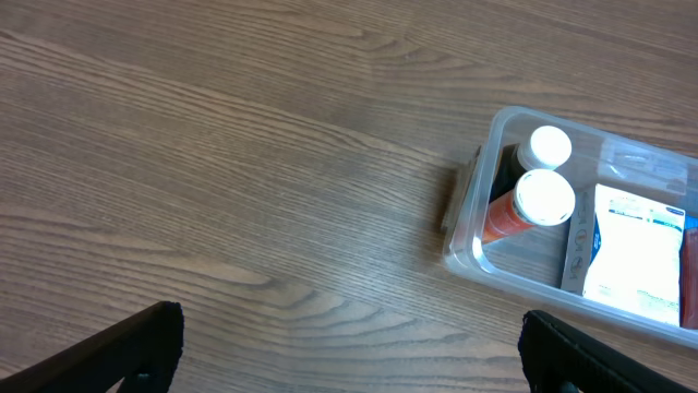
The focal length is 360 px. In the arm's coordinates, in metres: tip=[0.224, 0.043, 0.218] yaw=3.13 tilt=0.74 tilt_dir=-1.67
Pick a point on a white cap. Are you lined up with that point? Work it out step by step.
White cap: pixel (543, 152)
Spot straight below the gripper: (327, 307)
Gap right in the image: about 0.142 m
Gap up in the image: about 0.105 m
Image right, in the arm's axes = (cos(yaw), sin(yaw)) = (cos(3.13), sin(3.13)) = (-1.000, 0.012)
Image up, in the arm's axes = (-sin(yaw), cos(yaw)) = (-0.012, -1.000)
Move = gap right * image right + gap up * image up = 0.142 * (-1.000, 0.012) + 0.105 * (-0.012, -1.000) = (-0.143, -0.103) m
New position = tip + move = (0.224, 0.043) + (-0.143, -0.103) = (0.081, -0.060) m
Length of the move = sqrt((-0.143)^2 + (-0.103)^2) = 0.176 m
Lined up (within 0.02 m)? 0.176 >= 0.02, so no
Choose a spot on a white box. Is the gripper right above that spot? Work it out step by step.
White box: pixel (626, 228)
Spot straight below the gripper: (327, 307)
Gap right in the image: about 0.260 m
Gap up in the image: about 0.068 m
Image right, in the arm's axes = (cos(yaw), sin(yaw)) = (cos(3.13), sin(3.13)) = (-1.000, 0.012)
Image up, in the arm's axes = (-sin(yaw), cos(yaw)) = (-0.012, -1.000)
Move = gap right * image right + gap up * image up = 0.260 * (-1.000, 0.012) + 0.068 * (-0.012, -1.000) = (-0.261, -0.065) m
New position = tip + move = (0.224, 0.043) + (-0.261, -0.065) = (-0.037, -0.022) m
Length of the move = sqrt((-0.261)^2 + (-0.065)^2) = 0.269 m
Lined up (within 0.02 m)? 0.269 >= 0.02, so no
